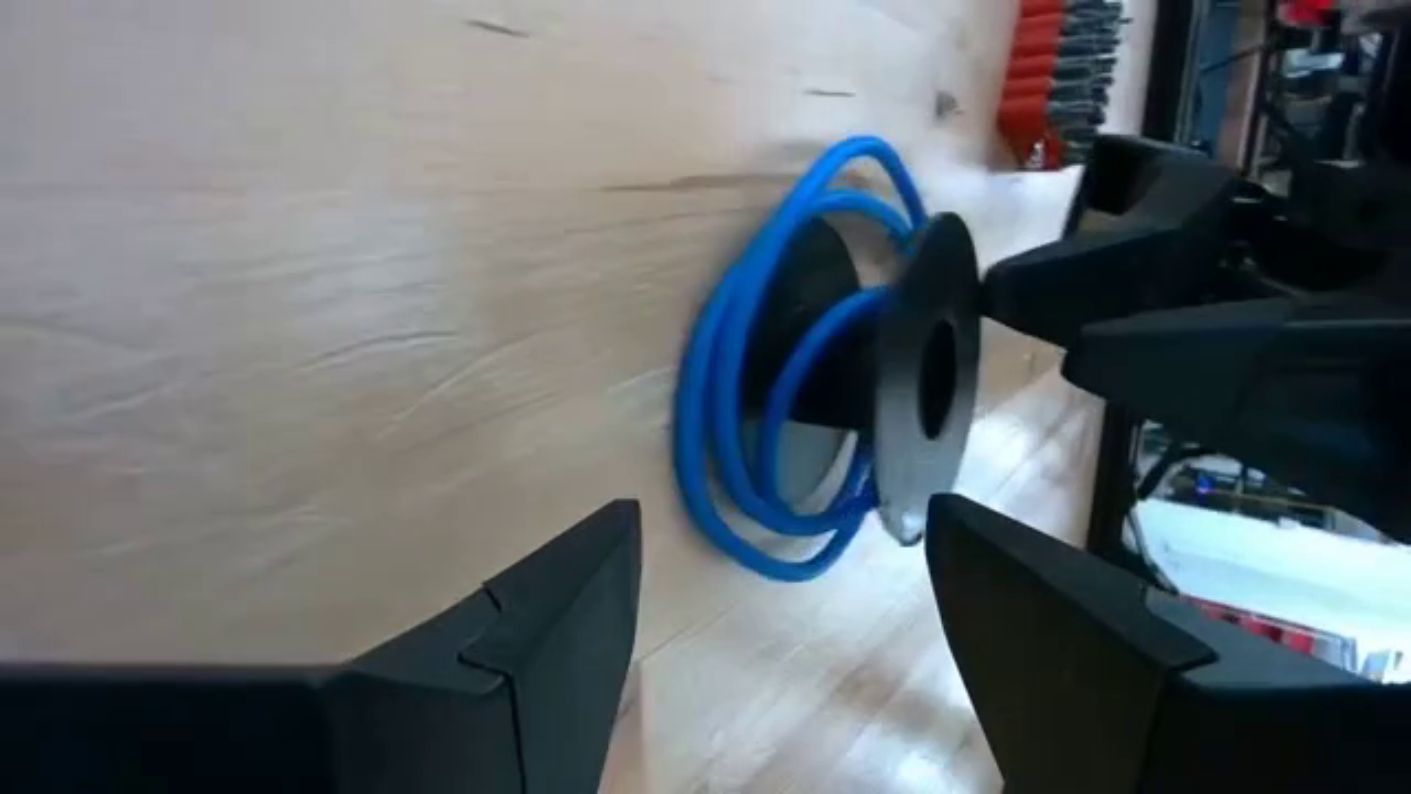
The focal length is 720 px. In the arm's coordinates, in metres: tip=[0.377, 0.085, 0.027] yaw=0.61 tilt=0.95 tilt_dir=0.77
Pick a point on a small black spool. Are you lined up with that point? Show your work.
Small black spool: pixel (913, 398)
Spot straight below the gripper: (597, 481)
Offset right in the picture ≈ 0.054 m
Offset up in the picture ≈ 0.011 m
Picture right, in the arm's axes = (cos(yaw), sin(yaw)) = (cos(0.61), sin(0.61)) = (0.820, 0.573)
Picture up, in the arm's axes = (-sin(yaw), cos(yaw)) = (-0.573, 0.820)
Move = offset right · picture right + offset up · picture up = 0.054 · (0.820, 0.573) + 0.011 · (-0.573, 0.820) = (0.038, 0.040) m
Goal = tip + move = (0.377, 0.085) + (0.038, 0.040) = (0.415, 0.125) m
Distance to move = √(0.038² + 0.040²) = 0.055 m
Lined up (within 0.02 m)? 0.055 ≥ 0.02, so no
